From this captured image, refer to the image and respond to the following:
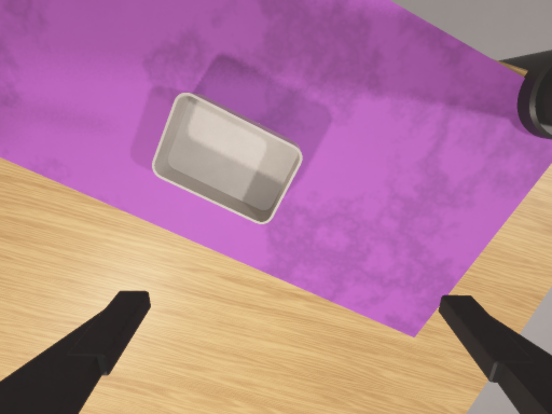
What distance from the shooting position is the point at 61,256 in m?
0.393

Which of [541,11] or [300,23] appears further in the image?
[541,11]

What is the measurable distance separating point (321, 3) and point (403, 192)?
0.701 ft

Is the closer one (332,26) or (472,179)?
(332,26)

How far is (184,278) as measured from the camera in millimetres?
398

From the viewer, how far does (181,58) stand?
12.29 inches

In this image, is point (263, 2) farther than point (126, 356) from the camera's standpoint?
No

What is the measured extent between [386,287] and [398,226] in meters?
0.084

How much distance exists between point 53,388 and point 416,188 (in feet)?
1.164

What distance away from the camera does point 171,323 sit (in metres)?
0.422

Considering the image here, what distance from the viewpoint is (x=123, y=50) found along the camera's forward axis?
1.021ft

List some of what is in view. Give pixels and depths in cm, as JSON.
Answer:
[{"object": "tray", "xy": [225, 157], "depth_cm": 34.0}]

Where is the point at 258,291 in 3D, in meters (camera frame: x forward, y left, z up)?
(0.401, 0.023, -0.111)

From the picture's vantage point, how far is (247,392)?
45.8 cm

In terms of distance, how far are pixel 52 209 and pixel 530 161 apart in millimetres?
556

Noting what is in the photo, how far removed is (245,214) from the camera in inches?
12.81

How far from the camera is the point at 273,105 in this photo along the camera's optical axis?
0.324 m

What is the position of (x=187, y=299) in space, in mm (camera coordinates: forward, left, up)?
(408, 119, -123)
